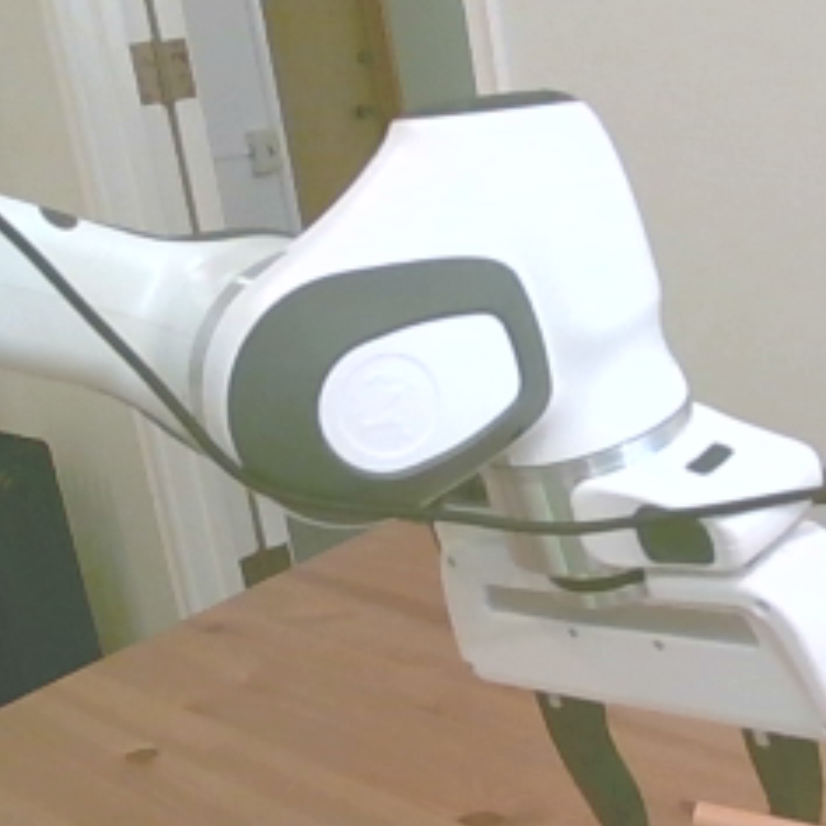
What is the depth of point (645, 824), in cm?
62.5
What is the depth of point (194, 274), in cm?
51.8
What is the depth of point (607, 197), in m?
0.487
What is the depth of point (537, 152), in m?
0.472
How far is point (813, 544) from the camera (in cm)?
49.8
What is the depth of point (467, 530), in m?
0.587
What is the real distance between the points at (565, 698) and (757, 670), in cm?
11.8
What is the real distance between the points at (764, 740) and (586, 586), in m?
0.092
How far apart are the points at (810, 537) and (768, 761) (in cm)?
10.0
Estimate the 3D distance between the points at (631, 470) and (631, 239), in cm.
8.3
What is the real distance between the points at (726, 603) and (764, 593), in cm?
3.1
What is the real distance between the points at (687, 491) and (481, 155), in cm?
13.7
